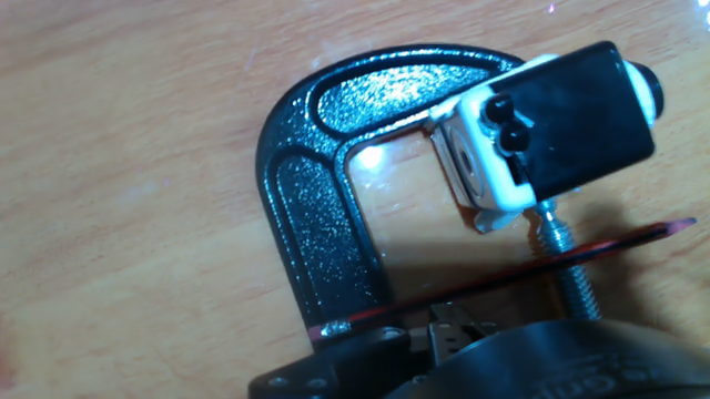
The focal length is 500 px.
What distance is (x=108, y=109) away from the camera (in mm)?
255

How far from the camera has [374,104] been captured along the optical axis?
0.781 ft

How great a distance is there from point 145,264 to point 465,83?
18.2 cm

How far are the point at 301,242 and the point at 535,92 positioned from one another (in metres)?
0.127

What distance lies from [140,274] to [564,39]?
245 mm

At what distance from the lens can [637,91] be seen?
0.582 feet

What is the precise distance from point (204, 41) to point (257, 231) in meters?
0.100

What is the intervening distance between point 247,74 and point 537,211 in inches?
6.16

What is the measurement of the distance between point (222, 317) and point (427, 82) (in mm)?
155

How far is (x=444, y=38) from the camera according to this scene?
0.833ft

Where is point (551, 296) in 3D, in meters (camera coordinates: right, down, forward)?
(0.095, 0.048, 0.253)

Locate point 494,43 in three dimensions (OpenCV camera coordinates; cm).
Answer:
(6.7, -8.0, 25.4)

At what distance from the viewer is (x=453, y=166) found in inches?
8.84

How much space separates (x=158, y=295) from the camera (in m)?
0.255

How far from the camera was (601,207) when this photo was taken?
253mm

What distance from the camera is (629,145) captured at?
0.564ft

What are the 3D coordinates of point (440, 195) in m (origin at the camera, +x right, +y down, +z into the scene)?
(0.040, -0.003, 0.254)

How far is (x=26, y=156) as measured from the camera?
0.255 m
